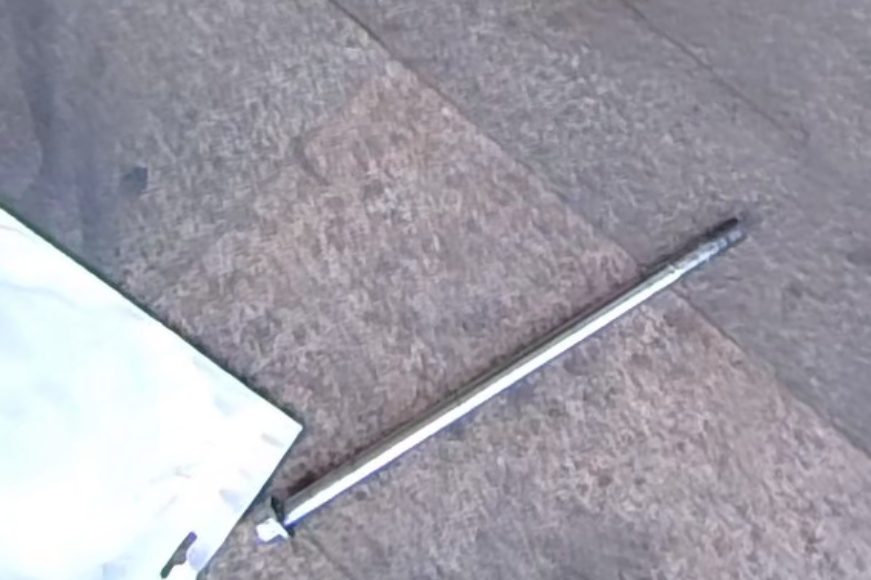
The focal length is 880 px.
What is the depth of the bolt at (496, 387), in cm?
42.1
